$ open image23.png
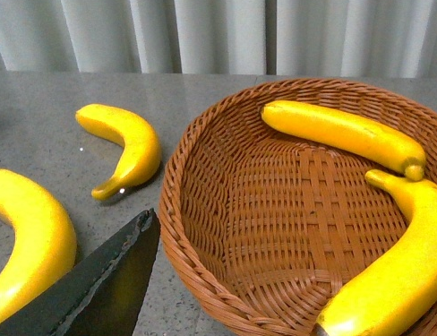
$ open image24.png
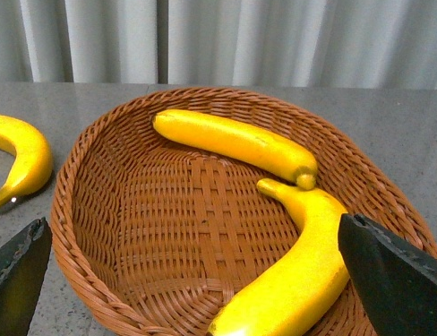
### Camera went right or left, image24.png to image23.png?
left

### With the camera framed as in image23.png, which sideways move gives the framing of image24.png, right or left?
right

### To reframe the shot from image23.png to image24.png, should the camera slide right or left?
right

